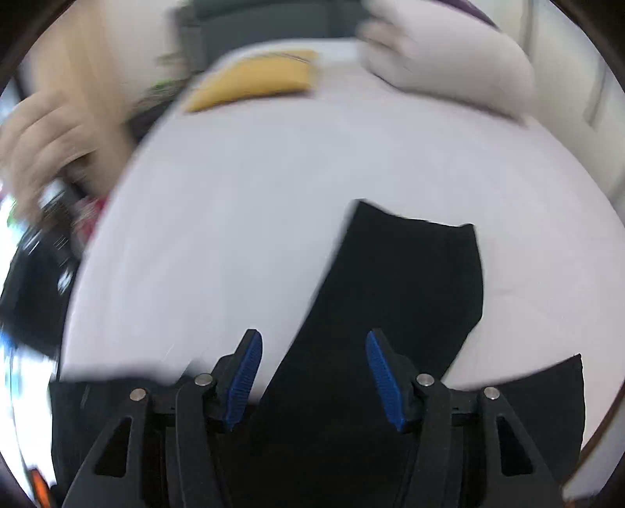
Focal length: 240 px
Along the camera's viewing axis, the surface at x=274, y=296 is 26 centimeters out.
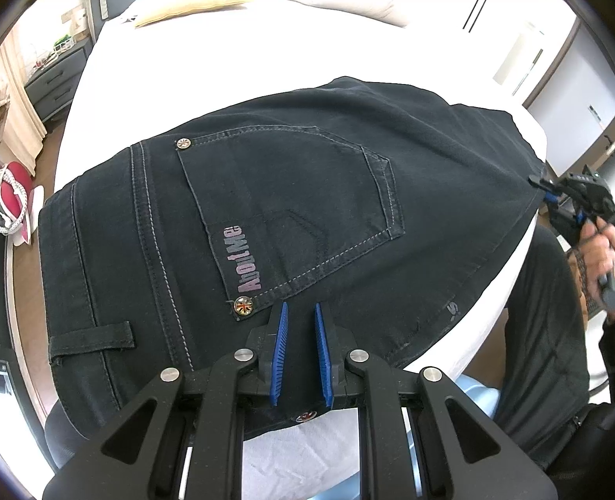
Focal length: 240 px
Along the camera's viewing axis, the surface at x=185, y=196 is 13 centimeters out.
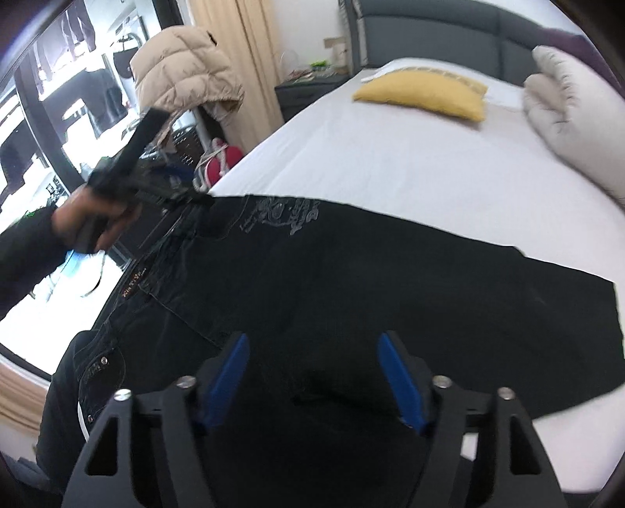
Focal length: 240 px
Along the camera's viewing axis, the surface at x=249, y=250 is 26 centimeters out.
